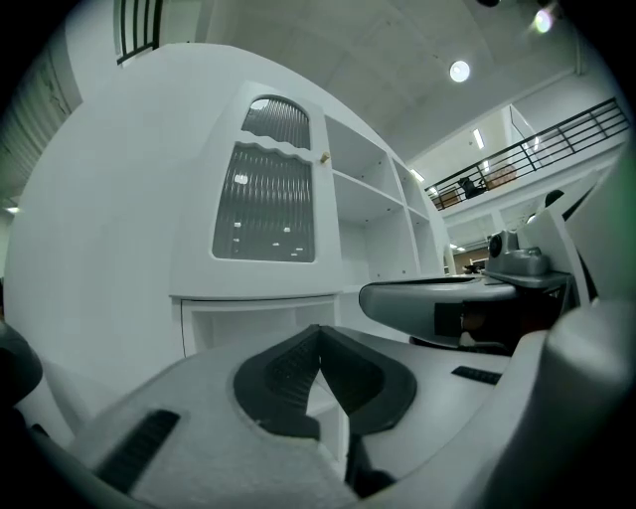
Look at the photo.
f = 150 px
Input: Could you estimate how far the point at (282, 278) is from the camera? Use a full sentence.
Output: The depth of the point at (282, 278) is 24.3 cm.
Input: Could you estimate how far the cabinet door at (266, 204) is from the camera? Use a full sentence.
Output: The depth of the cabinet door at (266, 204) is 26.4 cm.
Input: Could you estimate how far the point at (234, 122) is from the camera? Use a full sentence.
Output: The depth of the point at (234, 122) is 24.8 cm.
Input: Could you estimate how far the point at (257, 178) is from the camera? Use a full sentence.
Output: The depth of the point at (257, 178) is 26.5 cm.
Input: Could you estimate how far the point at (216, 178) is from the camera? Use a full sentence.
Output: The depth of the point at (216, 178) is 21.5 cm.
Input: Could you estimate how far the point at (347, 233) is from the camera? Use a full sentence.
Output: The depth of the point at (347, 233) is 68.6 cm.
